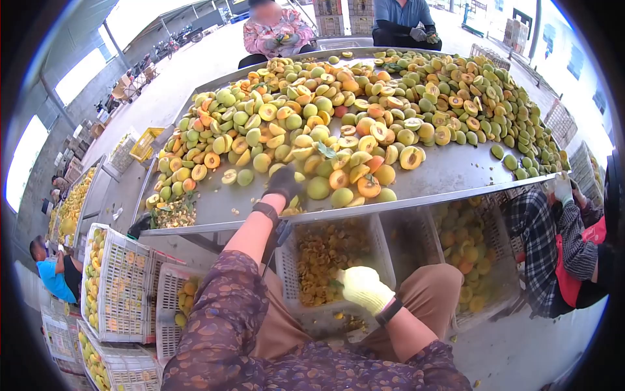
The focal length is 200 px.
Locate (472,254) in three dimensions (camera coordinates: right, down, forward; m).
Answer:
(0.582, 0.196, 0.554)

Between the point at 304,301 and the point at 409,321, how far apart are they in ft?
1.545

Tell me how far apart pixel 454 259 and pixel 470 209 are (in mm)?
303

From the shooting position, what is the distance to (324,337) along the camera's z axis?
0.746 meters

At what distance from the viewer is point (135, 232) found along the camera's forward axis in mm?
557

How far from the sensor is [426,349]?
0.269 meters

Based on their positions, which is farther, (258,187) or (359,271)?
(258,187)

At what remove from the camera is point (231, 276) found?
295mm

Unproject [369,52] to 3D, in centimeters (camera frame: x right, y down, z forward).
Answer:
(36.1, -98.2, 102.0)

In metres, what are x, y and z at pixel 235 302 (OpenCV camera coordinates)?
(-0.119, 0.152, 0.258)

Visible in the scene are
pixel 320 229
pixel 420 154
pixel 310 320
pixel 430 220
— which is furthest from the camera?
pixel 320 229

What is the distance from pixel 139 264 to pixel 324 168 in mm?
937

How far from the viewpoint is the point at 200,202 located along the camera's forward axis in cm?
64.4

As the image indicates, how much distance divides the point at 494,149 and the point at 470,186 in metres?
0.286

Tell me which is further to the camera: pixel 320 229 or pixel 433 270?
pixel 320 229

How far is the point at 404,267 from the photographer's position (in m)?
0.783

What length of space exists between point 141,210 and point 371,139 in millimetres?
1008

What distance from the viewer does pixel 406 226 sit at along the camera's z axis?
0.876m

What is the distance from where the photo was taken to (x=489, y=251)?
1.849 ft

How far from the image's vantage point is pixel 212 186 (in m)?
0.670

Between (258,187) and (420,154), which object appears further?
(258,187)

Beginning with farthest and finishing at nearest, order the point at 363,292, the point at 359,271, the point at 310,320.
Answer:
1. the point at 310,320
2. the point at 359,271
3. the point at 363,292

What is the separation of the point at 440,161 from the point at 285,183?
51.7cm
